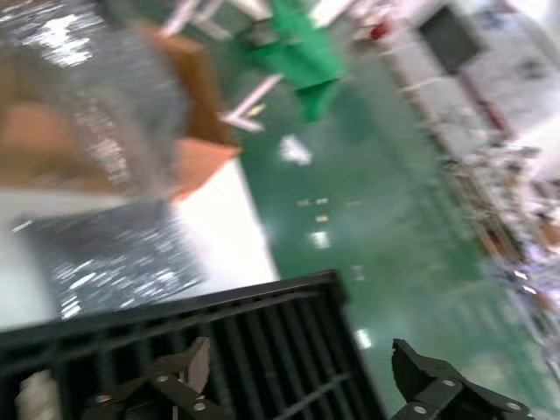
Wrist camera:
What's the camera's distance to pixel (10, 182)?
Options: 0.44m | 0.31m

0.44m

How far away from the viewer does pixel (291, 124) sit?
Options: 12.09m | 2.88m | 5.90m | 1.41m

2.88m

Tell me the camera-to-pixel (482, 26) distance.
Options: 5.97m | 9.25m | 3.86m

5.97m

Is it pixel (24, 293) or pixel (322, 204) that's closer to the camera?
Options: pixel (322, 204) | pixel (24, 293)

pixel (24, 293)

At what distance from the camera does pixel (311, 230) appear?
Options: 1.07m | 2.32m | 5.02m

2.32m

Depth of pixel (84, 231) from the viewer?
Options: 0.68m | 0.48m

0.48m

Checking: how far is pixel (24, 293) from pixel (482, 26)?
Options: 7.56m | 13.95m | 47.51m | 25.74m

7.56m

